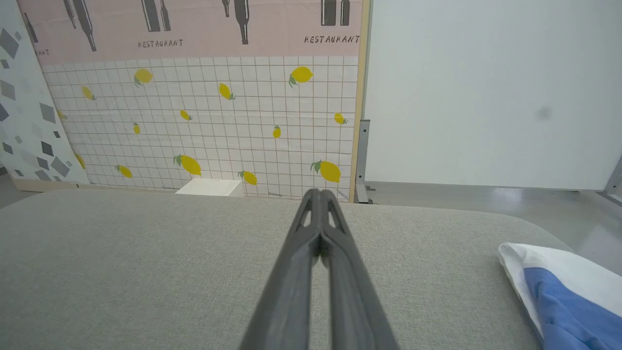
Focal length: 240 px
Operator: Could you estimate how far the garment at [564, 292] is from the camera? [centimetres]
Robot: About 22.1 centimetres
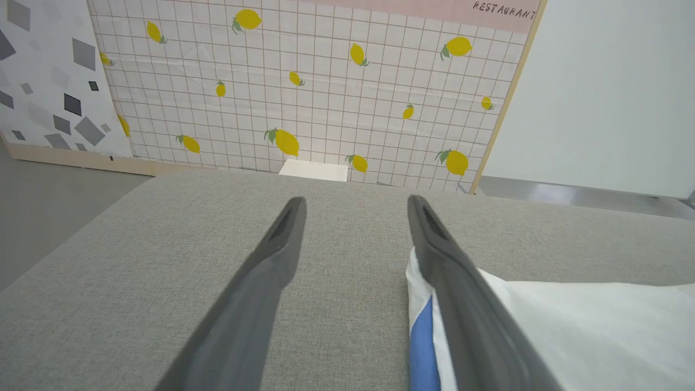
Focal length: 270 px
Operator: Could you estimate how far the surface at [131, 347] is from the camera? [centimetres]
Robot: About 19.1 centimetres
